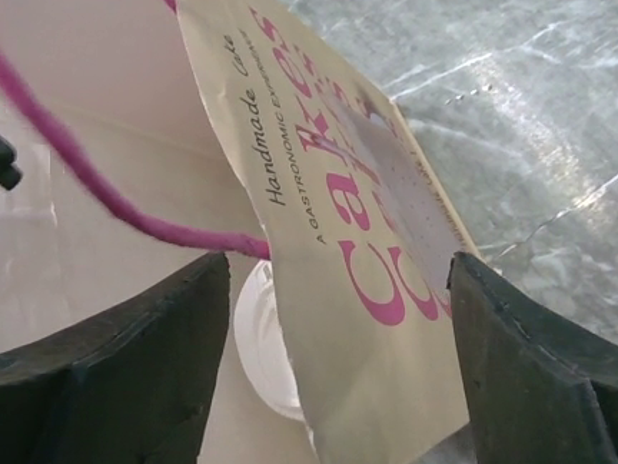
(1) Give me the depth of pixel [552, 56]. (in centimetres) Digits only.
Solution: 35.9
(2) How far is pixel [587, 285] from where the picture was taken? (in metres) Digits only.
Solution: 0.335
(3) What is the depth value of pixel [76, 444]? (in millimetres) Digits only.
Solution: 75
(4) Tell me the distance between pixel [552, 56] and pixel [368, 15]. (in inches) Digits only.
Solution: 5.8
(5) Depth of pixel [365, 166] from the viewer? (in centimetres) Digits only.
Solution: 23.6
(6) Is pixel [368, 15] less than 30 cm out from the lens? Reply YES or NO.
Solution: NO
